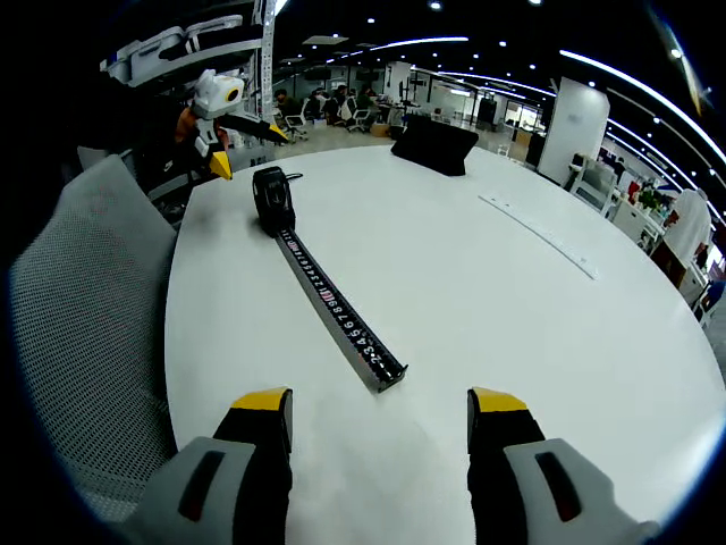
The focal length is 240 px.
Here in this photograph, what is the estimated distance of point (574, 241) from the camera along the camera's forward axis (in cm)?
38.8

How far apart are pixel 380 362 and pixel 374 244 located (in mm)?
174

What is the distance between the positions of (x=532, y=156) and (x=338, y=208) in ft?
18.73

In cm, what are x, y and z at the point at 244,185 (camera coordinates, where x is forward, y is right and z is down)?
(45.7, -28.7, -20.6)

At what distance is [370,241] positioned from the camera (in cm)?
31.5

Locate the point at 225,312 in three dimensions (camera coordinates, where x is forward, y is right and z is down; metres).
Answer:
(0.213, -0.152, 0.036)

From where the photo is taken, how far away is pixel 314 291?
0.23m

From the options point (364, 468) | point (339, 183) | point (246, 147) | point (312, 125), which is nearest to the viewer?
point (364, 468)

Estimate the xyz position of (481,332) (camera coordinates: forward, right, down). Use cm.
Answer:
(21.9, 10.9, 5.4)

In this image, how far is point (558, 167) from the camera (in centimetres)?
337.9

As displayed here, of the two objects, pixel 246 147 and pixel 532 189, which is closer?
pixel 532 189

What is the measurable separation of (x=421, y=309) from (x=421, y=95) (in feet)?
20.80

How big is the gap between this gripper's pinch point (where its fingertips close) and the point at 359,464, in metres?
0.07

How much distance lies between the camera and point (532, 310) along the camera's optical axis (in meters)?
0.24

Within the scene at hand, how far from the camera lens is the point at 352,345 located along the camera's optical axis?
18.9cm

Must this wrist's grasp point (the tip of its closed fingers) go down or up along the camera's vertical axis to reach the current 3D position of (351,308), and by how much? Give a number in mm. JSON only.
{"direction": "up", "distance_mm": 34}

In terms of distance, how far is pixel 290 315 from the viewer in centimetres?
22.0

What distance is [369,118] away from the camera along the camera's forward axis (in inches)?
166.47

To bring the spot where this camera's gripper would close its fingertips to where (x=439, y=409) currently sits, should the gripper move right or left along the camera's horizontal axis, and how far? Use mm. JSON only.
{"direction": "right", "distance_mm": 48}

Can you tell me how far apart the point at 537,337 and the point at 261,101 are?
121.0 cm

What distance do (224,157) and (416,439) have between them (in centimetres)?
39.6

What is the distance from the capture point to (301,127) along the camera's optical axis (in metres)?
3.94

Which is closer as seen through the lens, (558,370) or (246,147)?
(558,370)

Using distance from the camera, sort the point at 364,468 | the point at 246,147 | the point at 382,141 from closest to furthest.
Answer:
the point at 364,468
the point at 246,147
the point at 382,141

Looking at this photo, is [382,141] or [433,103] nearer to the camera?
[382,141]

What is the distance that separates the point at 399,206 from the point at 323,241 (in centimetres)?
16.0

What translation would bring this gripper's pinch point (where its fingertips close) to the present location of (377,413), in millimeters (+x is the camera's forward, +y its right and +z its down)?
(34, 0, 40)
